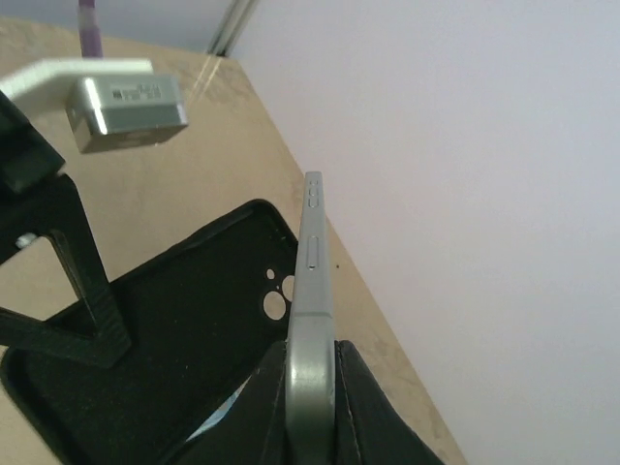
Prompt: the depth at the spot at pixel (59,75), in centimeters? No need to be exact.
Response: 14 centimeters

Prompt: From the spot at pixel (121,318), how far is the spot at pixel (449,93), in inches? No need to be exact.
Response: 18 inches

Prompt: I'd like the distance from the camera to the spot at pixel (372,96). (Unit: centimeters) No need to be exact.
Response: 56 centimeters

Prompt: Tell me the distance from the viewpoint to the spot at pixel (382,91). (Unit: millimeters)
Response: 544 millimeters

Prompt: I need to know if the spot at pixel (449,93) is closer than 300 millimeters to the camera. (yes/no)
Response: no

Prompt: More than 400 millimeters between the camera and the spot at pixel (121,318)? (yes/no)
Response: no

